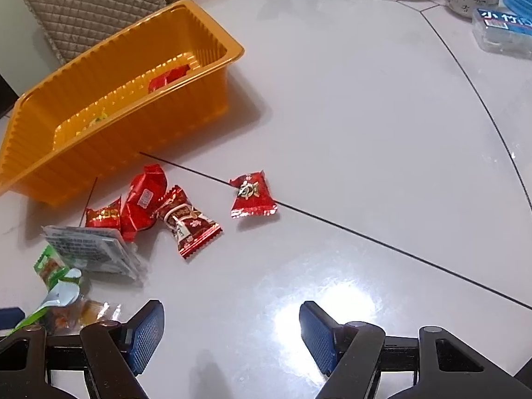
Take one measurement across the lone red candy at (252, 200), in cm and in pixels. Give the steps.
Real span ≈ 3.3 cm
Edges: (251, 172), (254, 216)
Apparent span = √((254 − 251)² + (216 − 172)²) = 44 px
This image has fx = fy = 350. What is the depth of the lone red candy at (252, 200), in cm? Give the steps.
Distance = focal length × real span ÷ apparent span = 350 × 3.3 ÷ 44 = 26.2 cm
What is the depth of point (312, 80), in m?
0.318
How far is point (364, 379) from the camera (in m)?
0.065
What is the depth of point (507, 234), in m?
0.181
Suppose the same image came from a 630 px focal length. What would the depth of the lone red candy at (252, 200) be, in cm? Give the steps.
Distance = focal length × real span ÷ apparent span = 630 × 3.3 ÷ 44 = 47.2 cm
